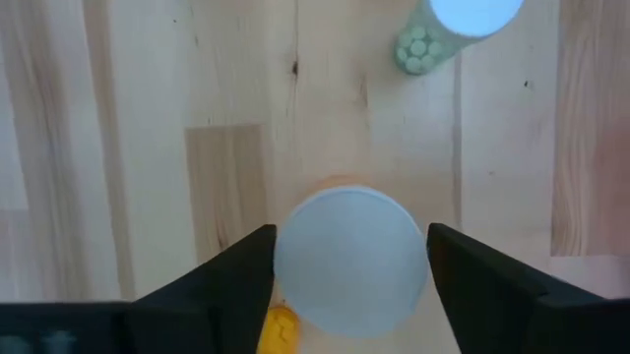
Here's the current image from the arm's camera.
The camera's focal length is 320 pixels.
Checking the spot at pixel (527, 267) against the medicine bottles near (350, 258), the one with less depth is the spot at pixel (527, 267).
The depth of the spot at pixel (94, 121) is 16.0 cm.
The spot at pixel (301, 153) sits 15.8 cm from the camera.
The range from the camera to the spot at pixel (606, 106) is 15.1 cm.
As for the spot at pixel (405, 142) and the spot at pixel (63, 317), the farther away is the spot at pixel (405, 142).
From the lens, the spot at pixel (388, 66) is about 15.2 cm away.
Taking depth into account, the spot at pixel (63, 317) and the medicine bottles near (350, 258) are 7.4 cm apart.
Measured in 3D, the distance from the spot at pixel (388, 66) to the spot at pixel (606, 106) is 10.6 cm.
